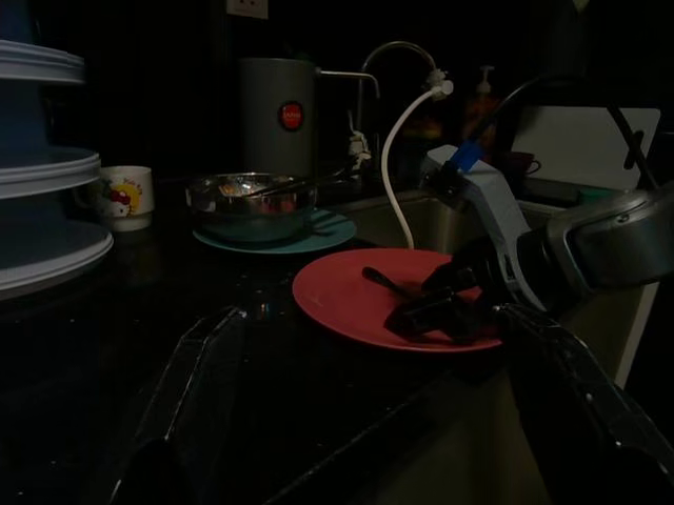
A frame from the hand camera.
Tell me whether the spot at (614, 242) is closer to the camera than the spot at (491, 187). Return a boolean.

True

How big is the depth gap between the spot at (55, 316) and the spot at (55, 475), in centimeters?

15.4 centimeters behind.

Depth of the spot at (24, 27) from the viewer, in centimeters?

Roughly 49.5 centimeters from the viewpoint.

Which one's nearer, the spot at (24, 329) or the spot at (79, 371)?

The spot at (79, 371), I think.

